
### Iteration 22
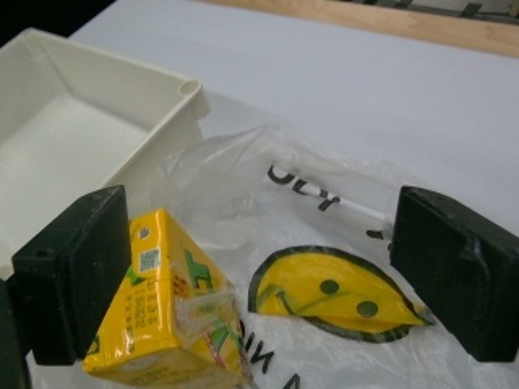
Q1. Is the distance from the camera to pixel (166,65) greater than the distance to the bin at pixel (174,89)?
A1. Yes.

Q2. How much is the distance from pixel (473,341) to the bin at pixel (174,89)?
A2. 26.2 centimeters.

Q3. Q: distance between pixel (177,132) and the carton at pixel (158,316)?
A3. 15.8 centimeters.

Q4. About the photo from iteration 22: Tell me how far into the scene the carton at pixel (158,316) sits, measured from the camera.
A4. 13.1 centimeters.

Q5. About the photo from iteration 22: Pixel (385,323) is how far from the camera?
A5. 21.0 centimeters.


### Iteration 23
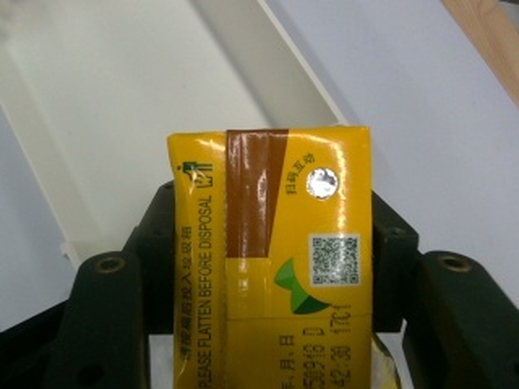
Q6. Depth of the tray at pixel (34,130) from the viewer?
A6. 28.3 centimeters.

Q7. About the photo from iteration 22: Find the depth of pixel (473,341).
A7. 7.3 centimeters.


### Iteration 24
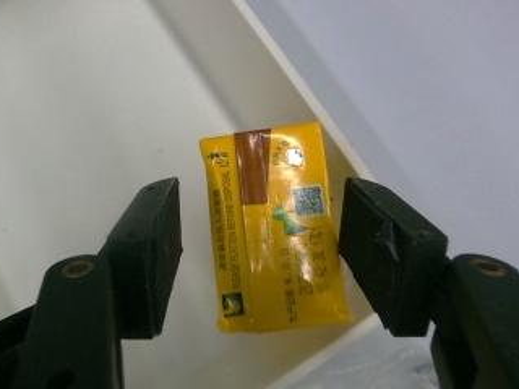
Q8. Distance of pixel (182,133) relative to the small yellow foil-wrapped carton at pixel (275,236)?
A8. 13.1 centimeters.


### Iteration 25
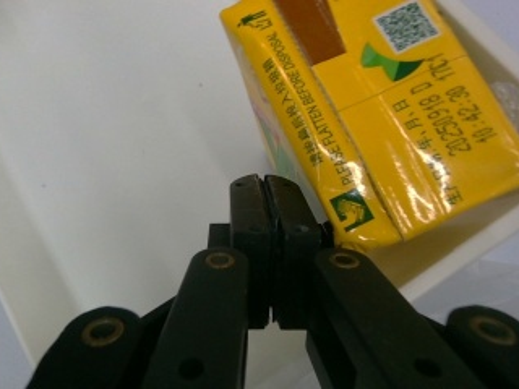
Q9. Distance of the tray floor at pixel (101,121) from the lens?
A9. 19.9 centimeters.


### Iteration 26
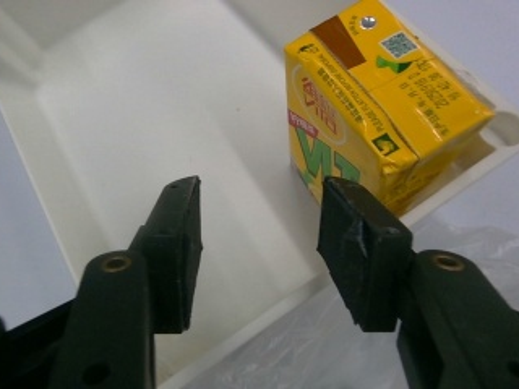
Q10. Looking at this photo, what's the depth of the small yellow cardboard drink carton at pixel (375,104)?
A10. 11.8 centimeters.

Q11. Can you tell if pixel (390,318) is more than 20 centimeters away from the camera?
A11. No.

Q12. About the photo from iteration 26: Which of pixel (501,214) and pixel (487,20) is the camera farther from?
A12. Pixel (487,20).

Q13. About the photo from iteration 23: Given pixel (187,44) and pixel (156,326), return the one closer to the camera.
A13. Pixel (156,326).

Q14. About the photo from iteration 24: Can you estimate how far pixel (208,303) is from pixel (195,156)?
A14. 9.0 centimeters.

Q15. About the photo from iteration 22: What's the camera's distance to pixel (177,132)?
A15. 25.7 centimeters.

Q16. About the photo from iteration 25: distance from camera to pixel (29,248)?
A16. 18.4 centimeters.

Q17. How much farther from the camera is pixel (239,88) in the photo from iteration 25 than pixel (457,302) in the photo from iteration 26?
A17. 12.6 centimeters.

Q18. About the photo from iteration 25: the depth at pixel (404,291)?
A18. 9.1 centimeters.

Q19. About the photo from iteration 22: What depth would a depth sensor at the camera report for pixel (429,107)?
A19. 29.3 centimeters.

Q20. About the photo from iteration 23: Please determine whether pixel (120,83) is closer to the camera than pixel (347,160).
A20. No.

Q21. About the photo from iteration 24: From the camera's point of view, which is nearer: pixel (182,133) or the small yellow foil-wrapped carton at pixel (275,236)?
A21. The small yellow foil-wrapped carton at pixel (275,236).

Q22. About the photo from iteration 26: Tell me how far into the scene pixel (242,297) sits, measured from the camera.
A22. 20.4 centimeters.

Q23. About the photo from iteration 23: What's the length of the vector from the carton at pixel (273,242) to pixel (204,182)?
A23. 2.0 centimeters.

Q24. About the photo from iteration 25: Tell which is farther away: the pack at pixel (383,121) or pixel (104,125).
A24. Pixel (104,125).

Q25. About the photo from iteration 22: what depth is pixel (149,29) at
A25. 49.6 centimeters.

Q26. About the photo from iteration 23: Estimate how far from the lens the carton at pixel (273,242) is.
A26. 7.6 centimeters.

